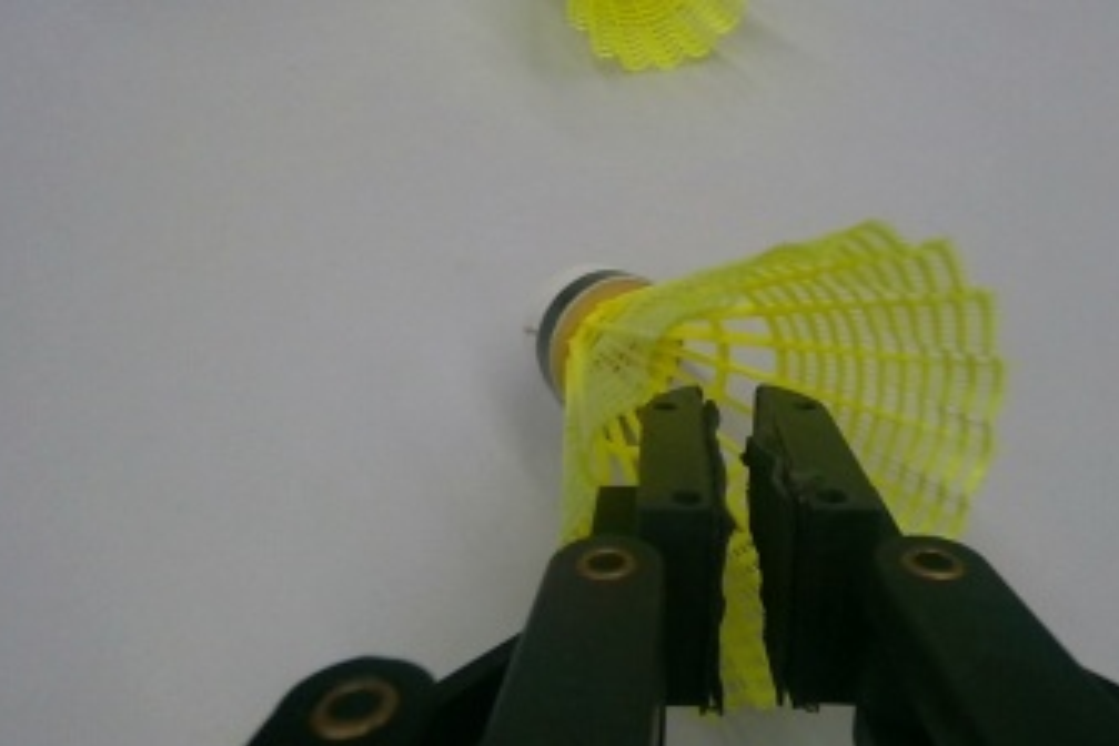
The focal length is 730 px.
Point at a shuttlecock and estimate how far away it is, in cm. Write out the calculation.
Position in the image: (651, 34)
Opposite edges: (587, 34), (724, 34)
Size in the image = 724 - 587 = 137 px
Actual size ≈ 4.2 cm
Distance = focal length × actual size / size in the image = 730 × 4.2 / 137 = 22.4 cm
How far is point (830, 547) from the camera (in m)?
0.074
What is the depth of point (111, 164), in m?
0.171
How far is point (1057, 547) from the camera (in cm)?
13.6
